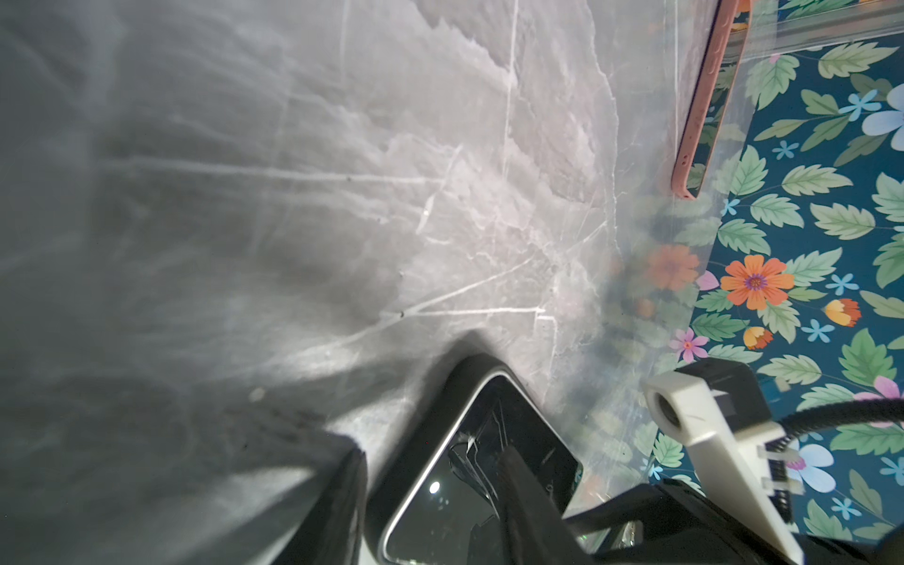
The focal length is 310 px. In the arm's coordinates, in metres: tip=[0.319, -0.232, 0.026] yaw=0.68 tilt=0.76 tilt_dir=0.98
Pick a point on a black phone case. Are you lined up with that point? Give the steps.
Black phone case: at (467, 364)
Where the gripper would land if lowered vertically: (417, 456)
Gap right in the image ≈ 0.030 m
Gap up in the image ≈ 0.017 m
Image right, in the arm's axes = (cos(yaw), sin(yaw)) = (cos(0.68), sin(0.68)) = (0.778, 0.629)
Image up, in the arm's axes = (-sin(yaw), cos(yaw)) = (-0.629, 0.778)
Move = gap right × image right + gap up × image up = 0.030 × (0.778, 0.629) + 0.017 × (-0.629, 0.778) = (0.013, 0.032) m
New position = tip + move = (0.319, -0.232) + (0.013, 0.032) = (0.332, -0.200) m
Length of the move = √(0.013² + 0.032²) = 0.035 m
Lined up (within 0.02 m)? 0.035 ≥ 0.02, so no
